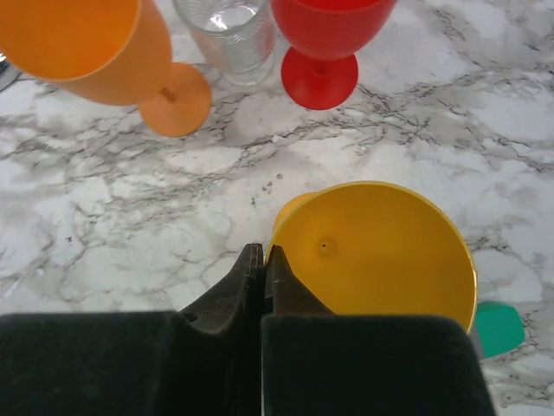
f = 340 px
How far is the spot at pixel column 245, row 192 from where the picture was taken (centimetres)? Around 33.7 cm.
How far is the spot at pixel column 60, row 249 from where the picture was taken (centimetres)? Around 34.7 cm.
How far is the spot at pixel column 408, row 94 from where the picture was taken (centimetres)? Around 32.8 cm.
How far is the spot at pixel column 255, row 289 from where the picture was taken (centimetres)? Around 9.4 cm.
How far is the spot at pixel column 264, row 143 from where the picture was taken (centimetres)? Around 33.5 cm.
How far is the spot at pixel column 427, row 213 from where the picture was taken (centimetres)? Around 15.0 cm.
